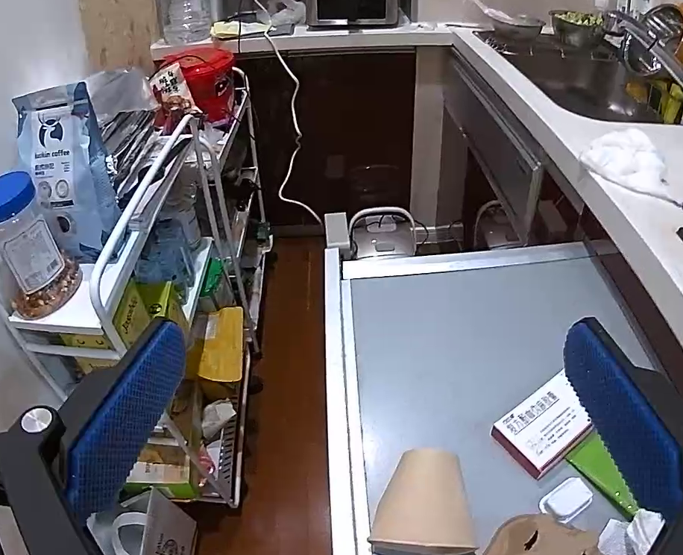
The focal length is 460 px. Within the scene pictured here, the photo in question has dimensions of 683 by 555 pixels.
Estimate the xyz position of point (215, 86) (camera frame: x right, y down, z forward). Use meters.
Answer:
(-0.319, -0.458, 1.025)

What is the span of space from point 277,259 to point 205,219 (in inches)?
26.68

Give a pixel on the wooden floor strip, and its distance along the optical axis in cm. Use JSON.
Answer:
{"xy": [288, 384], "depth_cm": 128.8}

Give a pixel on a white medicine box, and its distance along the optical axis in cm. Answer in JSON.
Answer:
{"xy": [542, 421], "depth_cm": 39.6}

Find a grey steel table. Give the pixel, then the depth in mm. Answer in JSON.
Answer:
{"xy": [452, 324], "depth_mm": 523}

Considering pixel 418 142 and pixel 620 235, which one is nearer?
pixel 620 235

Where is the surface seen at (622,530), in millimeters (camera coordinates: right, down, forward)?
(236, 237, 304)

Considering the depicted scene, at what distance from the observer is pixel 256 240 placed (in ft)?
4.93

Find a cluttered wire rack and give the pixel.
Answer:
(139,235)

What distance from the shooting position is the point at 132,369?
0.09m

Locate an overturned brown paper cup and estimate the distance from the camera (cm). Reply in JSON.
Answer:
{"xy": [428, 500], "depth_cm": 32.7}

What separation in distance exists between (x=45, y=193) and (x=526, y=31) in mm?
1144

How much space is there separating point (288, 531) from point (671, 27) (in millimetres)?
1523

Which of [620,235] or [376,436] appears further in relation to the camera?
[620,235]

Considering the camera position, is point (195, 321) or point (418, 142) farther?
point (418, 142)

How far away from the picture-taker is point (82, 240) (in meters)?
0.55

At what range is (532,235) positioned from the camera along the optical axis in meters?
0.78

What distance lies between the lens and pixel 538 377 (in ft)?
1.50

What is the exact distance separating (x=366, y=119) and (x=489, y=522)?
1272 millimetres

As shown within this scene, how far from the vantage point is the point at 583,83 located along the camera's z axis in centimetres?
118.0

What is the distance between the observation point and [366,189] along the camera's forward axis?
158.9 cm

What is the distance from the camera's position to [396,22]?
1.12 meters
